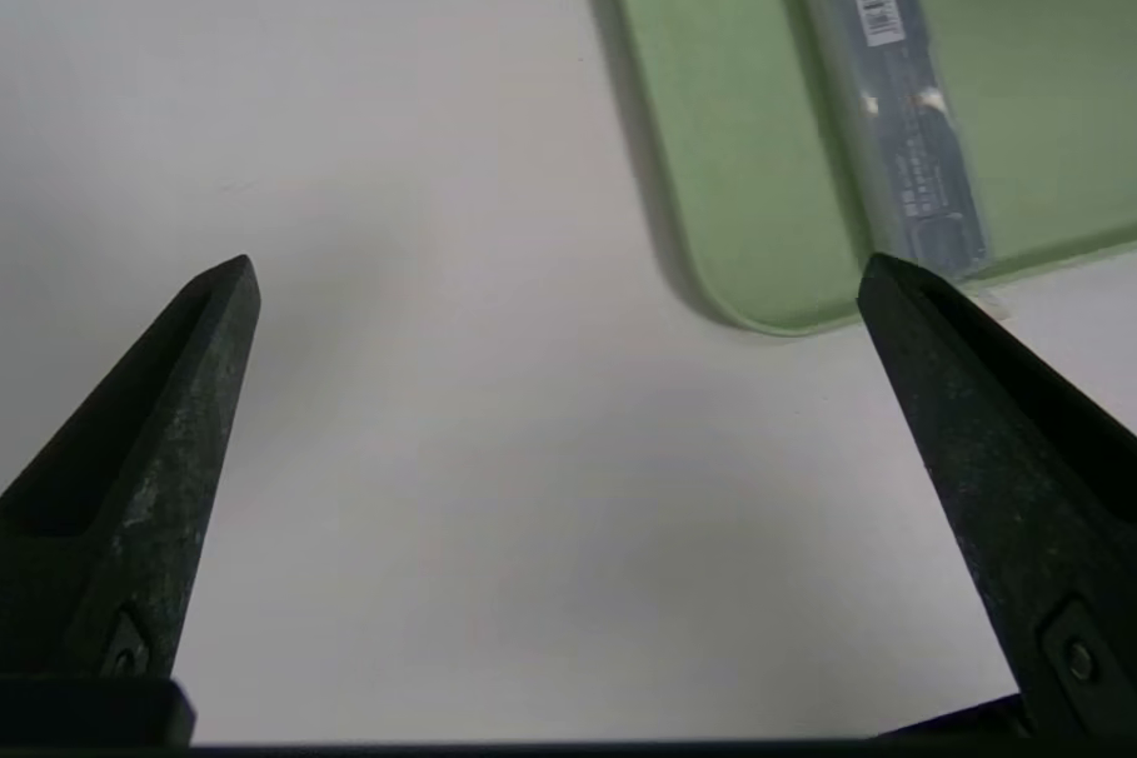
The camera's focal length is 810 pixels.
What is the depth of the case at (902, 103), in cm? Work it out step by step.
True span ≈ 3.5 cm
Endpoints: (840, 121), (943, 92)
Span in pixels = sqrt((943 - 840)^2 + (121 - 92)^2) = 107 px
Distance = focal length * true span / span in pixels = 810 * 3.5 / 107 = 26.5 cm
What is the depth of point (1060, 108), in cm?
29.0
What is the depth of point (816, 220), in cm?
28.3
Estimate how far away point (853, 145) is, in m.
0.277
